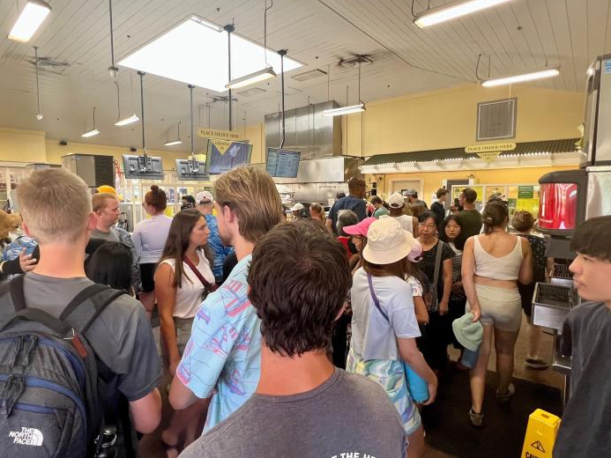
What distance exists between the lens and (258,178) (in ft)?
4.28

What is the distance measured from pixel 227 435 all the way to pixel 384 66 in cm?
980

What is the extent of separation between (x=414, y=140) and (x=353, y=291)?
35.5 feet

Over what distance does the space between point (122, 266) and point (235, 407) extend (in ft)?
4.12

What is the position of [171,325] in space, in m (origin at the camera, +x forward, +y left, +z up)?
(2.12, 0.86, -0.61)

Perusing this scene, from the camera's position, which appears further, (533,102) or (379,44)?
(533,102)

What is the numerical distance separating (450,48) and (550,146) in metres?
4.77

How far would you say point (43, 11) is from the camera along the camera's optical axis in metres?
3.34

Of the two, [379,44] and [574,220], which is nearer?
[574,220]

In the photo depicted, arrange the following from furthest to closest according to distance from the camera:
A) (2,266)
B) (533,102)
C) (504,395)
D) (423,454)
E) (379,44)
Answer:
(533,102)
(379,44)
(504,395)
(423,454)
(2,266)

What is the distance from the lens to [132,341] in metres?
1.03

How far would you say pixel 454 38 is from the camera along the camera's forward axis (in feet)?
19.6

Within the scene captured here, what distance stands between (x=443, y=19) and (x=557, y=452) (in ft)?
14.7

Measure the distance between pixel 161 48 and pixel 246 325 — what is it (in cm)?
801

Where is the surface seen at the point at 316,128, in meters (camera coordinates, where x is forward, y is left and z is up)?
(11.89, -0.31, 3.47)

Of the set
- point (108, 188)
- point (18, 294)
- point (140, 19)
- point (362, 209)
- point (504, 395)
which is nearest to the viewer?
point (18, 294)

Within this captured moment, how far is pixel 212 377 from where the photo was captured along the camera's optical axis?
1.10m

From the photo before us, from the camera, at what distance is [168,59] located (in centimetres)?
791

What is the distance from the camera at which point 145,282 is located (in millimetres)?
3744

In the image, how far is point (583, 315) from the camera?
148 cm

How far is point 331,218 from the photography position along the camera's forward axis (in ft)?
17.2

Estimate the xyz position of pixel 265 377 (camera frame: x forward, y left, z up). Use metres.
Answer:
(0.67, 0.08, -0.28)

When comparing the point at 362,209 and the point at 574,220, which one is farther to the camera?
the point at 362,209
